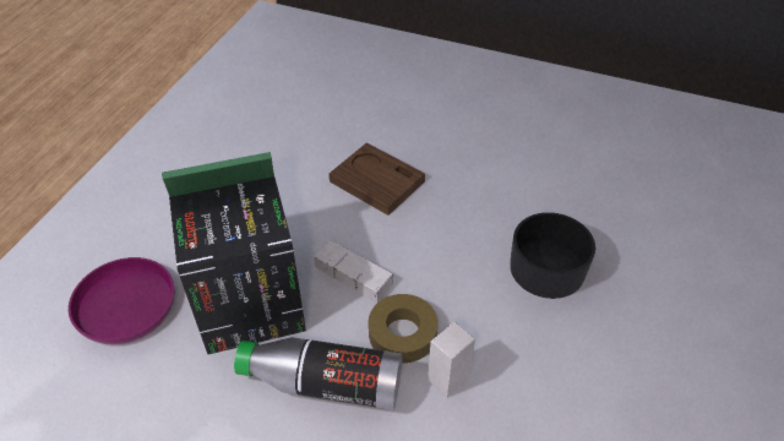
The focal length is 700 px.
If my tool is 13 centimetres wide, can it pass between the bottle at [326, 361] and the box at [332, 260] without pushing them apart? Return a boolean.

false

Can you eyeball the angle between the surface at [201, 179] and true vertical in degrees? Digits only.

12

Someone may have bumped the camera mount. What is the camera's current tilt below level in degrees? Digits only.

47

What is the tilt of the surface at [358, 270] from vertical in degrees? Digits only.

90

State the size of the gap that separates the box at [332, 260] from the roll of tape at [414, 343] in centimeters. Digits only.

1

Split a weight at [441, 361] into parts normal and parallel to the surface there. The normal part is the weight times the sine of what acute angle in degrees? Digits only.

0

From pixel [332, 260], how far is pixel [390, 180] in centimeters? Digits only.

13

